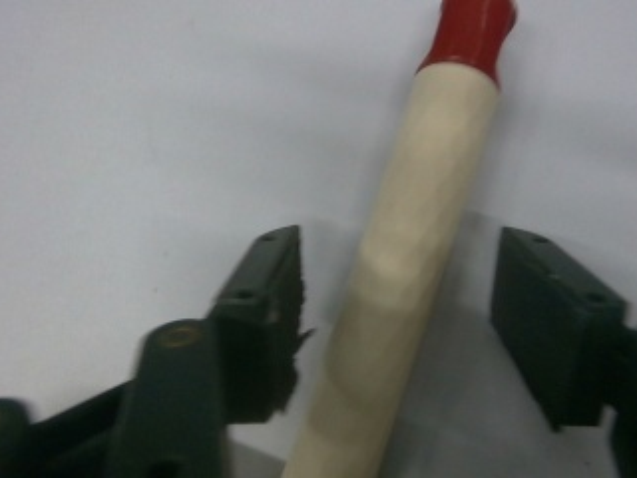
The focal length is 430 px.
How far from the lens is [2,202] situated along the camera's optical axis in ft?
0.486

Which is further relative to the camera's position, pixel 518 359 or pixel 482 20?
pixel 482 20

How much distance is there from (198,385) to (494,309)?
2.88 inches

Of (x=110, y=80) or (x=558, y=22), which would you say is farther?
(x=110, y=80)

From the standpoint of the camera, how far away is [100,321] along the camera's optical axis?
0.428ft

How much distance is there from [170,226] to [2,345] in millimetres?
59

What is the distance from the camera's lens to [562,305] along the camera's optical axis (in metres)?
0.067

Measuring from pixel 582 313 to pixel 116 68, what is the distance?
159 millimetres

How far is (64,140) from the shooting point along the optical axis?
0.493 ft

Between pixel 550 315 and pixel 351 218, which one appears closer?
pixel 550 315

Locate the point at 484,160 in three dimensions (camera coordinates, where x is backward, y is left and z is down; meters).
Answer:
(-0.121, -0.048, -0.023)

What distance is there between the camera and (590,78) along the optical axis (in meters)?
0.121

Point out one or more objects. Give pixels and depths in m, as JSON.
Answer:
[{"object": "brush", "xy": [403, 259], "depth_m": 0.089}]

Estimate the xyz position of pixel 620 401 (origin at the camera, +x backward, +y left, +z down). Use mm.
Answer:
(-62, -46, 25)

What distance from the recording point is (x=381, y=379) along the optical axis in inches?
3.33

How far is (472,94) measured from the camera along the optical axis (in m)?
0.104

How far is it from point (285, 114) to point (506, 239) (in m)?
0.081

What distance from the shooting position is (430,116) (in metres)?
0.105
